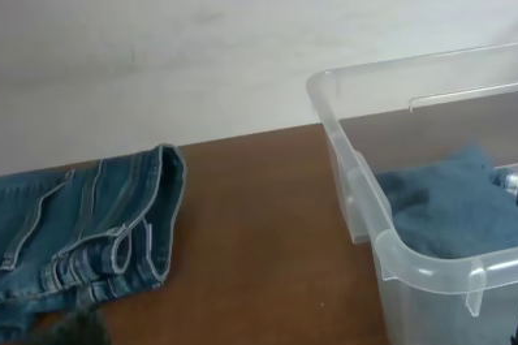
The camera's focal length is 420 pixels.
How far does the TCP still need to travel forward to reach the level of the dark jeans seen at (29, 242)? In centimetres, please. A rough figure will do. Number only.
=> 23
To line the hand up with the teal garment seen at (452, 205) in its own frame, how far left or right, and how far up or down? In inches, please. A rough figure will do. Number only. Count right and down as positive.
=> (4, 4)
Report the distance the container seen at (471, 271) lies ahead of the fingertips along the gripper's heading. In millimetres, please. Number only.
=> 36
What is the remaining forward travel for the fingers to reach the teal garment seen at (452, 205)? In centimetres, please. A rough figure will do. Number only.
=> 21
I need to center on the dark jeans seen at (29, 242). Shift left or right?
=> left
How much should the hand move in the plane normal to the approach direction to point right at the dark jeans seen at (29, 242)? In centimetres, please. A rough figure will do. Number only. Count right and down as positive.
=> (-25, 15)
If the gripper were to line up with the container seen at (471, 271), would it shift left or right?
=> right
